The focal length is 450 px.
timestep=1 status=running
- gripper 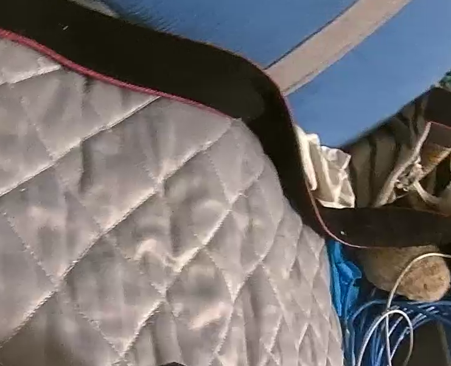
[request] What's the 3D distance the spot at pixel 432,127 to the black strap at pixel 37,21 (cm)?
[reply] 44.2
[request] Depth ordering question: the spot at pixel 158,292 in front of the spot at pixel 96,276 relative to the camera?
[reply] Nope
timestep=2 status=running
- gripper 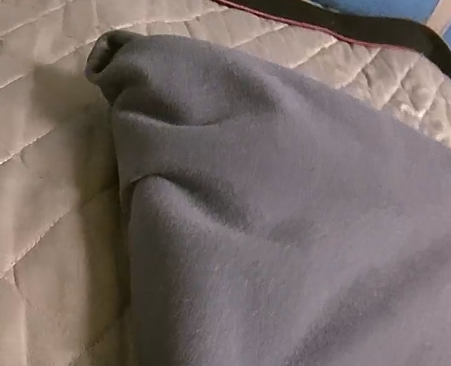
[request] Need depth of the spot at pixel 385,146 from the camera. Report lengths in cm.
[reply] 23.2
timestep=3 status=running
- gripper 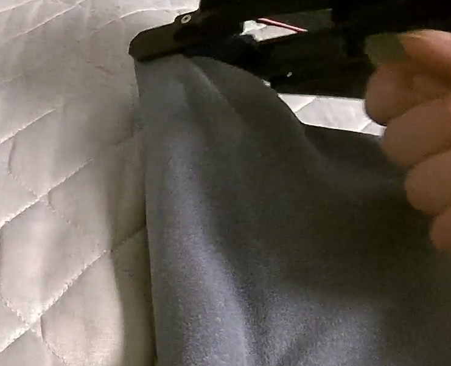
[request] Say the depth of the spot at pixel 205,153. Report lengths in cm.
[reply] 19.4
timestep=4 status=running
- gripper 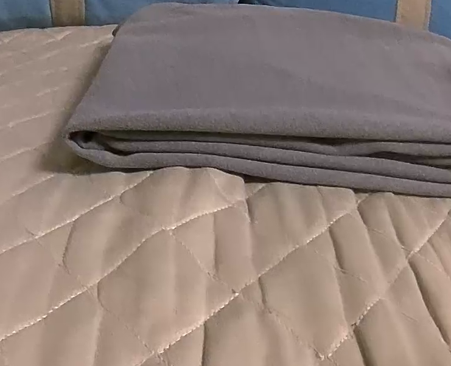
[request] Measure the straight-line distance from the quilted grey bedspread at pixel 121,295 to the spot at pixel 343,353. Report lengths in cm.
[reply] 9.4
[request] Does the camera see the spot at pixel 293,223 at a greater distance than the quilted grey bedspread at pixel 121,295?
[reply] Yep
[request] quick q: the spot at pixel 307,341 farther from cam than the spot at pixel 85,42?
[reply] Nope
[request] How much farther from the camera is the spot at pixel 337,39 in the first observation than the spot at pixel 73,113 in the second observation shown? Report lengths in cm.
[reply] 13.7
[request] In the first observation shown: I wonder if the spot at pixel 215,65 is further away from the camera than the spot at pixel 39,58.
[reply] Yep
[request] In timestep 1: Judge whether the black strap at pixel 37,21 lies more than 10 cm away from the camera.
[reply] Yep
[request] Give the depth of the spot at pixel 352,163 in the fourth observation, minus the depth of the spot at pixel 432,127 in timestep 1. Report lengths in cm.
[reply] -24.4
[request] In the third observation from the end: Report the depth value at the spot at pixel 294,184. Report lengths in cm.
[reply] 19.2
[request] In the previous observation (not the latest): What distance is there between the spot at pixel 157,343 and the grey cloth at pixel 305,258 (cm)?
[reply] 6.7
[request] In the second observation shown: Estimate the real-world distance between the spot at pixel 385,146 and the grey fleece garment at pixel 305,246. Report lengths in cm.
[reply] 8.7
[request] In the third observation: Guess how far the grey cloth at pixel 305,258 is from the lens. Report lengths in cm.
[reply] 17.8
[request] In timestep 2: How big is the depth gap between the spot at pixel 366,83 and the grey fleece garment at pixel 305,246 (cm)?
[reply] 28.7
